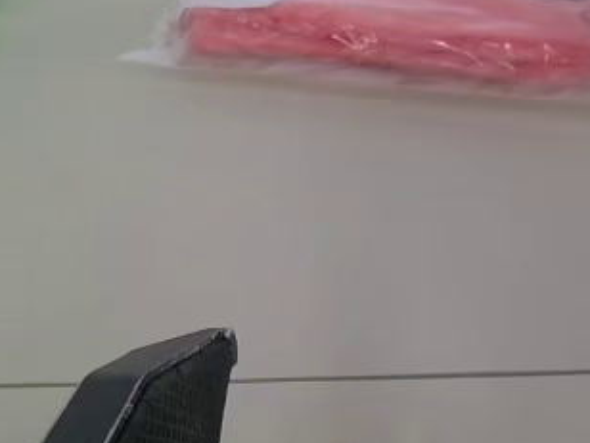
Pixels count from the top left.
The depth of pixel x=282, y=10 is 39.8 centimeters.
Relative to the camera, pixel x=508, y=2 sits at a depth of 39.9 centimeters.
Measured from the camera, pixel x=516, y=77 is 36.3 centimeters away.
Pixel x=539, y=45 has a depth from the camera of 36.3 centimeters.
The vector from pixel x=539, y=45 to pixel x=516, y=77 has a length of 1.9 centimeters.
